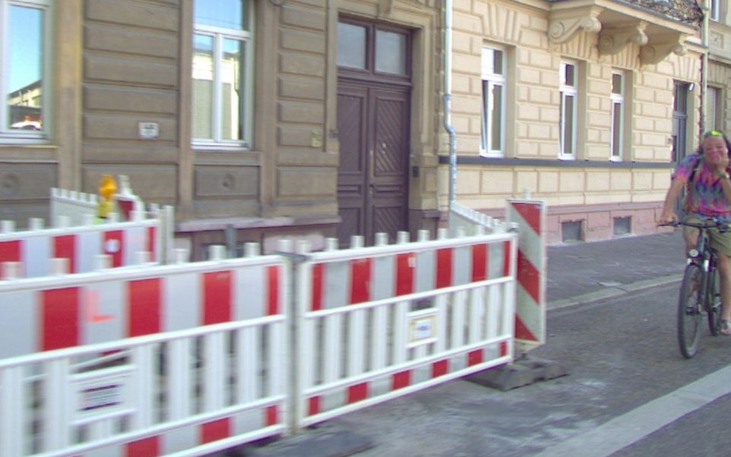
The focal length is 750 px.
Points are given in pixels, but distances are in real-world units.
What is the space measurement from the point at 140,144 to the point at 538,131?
7.89 metres

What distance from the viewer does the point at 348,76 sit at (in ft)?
33.9

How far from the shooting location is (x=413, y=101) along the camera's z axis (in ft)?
37.3

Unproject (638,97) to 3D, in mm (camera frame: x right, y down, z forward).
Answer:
(5645, -2652, 16311)

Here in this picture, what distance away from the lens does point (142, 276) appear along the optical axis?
7.95m

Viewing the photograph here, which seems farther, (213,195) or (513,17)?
(513,17)

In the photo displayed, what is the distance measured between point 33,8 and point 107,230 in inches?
157

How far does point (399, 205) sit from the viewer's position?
11.4 metres

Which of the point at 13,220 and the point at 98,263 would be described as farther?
the point at 13,220

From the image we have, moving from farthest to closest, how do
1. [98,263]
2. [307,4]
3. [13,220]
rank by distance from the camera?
[307,4], [13,220], [98,263]

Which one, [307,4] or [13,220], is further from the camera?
[307,4]

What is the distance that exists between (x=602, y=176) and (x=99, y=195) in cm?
1071

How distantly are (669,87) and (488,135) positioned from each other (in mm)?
6546

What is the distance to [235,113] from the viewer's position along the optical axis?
31.2 feet

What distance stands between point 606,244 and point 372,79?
582 centimetres

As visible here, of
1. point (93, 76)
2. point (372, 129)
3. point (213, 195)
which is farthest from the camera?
point (372, 129)

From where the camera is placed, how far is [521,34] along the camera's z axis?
1300 cm

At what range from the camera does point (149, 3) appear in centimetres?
779

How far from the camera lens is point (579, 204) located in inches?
579

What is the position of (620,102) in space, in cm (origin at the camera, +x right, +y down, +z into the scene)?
(534, -259, 1653)

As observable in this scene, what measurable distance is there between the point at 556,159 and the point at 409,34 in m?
4.10

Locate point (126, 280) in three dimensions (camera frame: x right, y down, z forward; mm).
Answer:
(-2501, 523, 7727)

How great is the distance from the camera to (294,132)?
9368 mm
